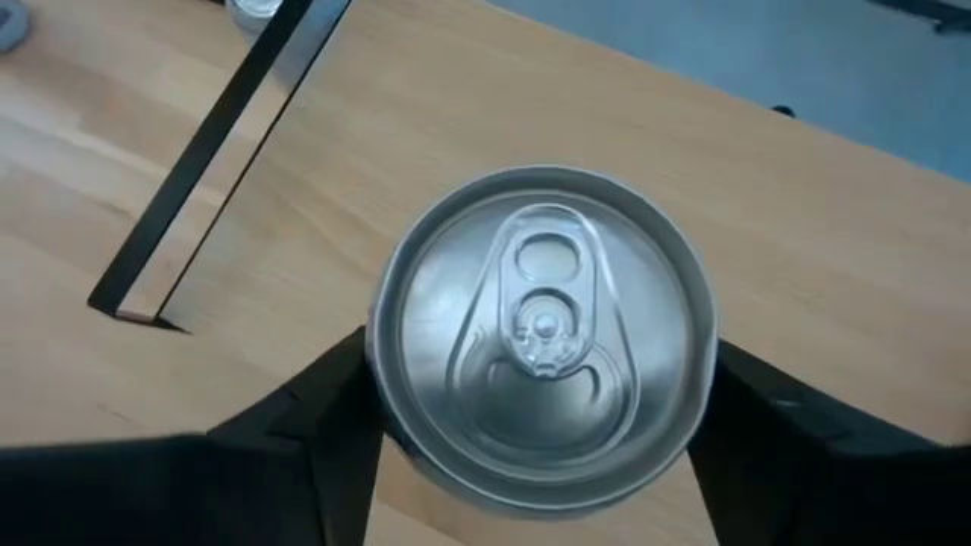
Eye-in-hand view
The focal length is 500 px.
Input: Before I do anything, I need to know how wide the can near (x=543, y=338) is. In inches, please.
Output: It measures about 2.3 inches.
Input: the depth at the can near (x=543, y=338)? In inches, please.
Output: That's 3.2 inches.
